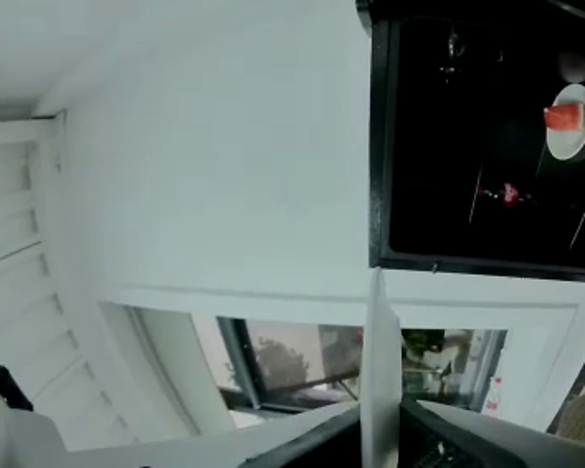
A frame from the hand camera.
- pixel [280, 291] camera distance: 891mm
- pixel [374, 187] camera distance: 326mm
- pixel [266, 186] camera distance: 810mm
- pixel [542, 348] camera distance: 552mm
- pixel [175, 315] camera distance: 1415mm
- pixel [301, 358] camera distance: 1370mm
- sensor-to-pixel [164, 283] distance: 1100mm
